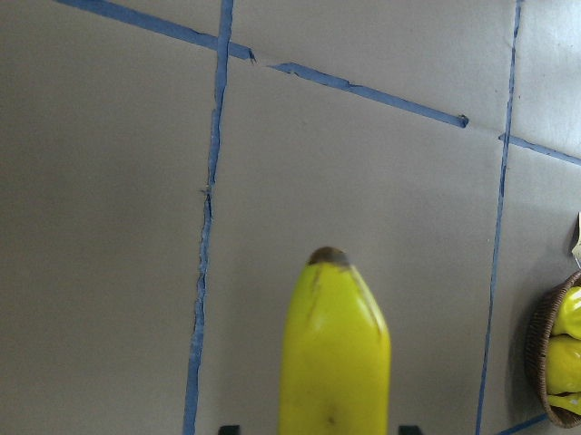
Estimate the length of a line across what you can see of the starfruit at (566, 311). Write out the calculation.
True span ≈ 5.6 cm
Edge pixels: (566, 292), (566, 333)
Span in pixels = 333 - 292 = 41 px
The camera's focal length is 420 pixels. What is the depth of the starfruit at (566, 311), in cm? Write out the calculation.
Distance = focal length * true span / span in pixels = 420 * 5.6 / 41 = 57.4 cm
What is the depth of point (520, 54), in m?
0.542
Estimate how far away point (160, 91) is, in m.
0.289
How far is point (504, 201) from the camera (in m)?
0.540
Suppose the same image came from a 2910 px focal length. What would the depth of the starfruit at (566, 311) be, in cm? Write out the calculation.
Distance = focal length * true span / span in pixels = 2910 * 5.6 / 41 = 397.5 cm
